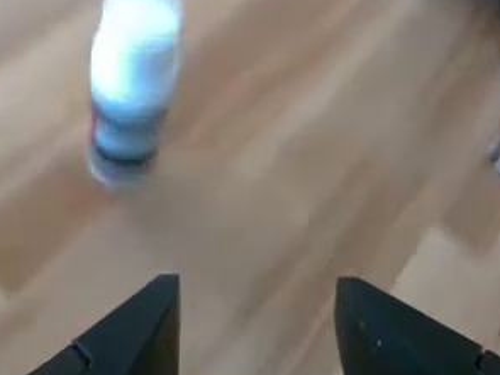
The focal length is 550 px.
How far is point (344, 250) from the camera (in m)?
0.279
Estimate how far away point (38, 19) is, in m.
0.296
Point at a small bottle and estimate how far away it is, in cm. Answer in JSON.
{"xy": [138, 38], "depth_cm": 18.2}
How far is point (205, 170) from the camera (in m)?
0.281
